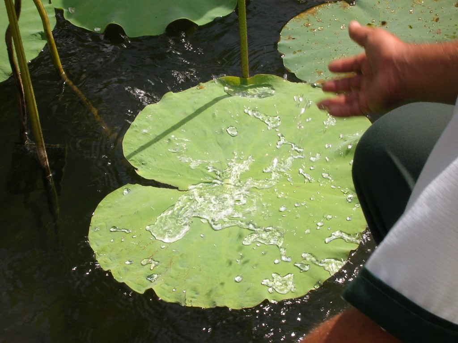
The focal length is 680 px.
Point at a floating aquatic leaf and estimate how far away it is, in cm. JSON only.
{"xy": [231, 196], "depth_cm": 112.2}
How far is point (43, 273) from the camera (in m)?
1.182
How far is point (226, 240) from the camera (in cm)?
107.0
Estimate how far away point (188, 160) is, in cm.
119.7
